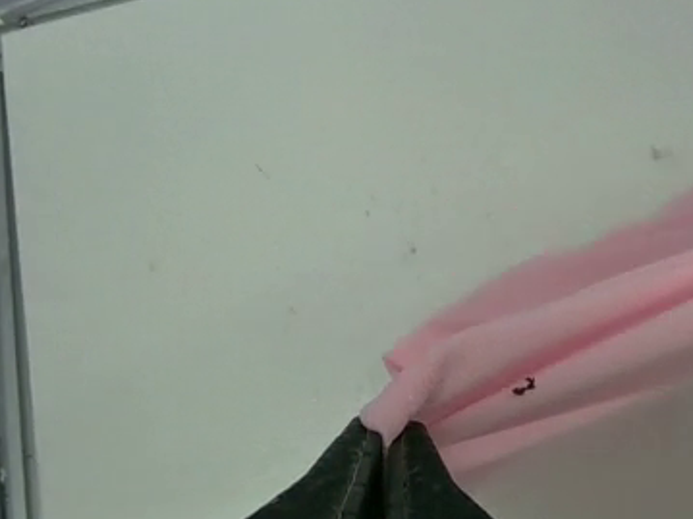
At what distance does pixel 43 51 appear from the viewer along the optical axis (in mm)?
675

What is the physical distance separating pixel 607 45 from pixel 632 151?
9.5cm

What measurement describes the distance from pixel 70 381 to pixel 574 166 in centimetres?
39.4

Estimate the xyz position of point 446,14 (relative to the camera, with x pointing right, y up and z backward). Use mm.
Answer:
(81, 194, -621)

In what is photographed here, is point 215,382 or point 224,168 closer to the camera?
point 215,382

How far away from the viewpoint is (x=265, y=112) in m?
0.612

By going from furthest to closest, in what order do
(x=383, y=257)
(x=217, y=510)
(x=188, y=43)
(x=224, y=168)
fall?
(x=188, y=43)
(x=224, y=168)
(x=383, y=257)
(x=217, y=510)

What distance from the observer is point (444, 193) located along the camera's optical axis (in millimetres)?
557

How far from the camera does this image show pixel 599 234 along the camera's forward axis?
0.523 m

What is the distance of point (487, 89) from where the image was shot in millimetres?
586

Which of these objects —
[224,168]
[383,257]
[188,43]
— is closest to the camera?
[383,257]

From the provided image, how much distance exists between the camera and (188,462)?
51.1 centimetres

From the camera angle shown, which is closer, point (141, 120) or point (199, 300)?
point (199, 300)

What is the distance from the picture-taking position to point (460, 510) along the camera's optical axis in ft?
0.300

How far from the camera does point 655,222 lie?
513 mm

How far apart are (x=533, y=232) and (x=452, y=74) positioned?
14.8cm

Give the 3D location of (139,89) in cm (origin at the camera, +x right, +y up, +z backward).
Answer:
(-16.5, 13.5, -64.3)

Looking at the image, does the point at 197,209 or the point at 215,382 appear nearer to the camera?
the point at 215,382

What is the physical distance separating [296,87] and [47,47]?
0.223 m

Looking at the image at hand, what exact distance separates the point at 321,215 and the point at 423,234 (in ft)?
0.255

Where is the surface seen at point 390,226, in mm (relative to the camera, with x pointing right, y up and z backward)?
(33, 23, -554)

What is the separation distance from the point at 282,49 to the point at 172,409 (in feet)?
0.985

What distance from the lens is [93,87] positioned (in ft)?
2.136
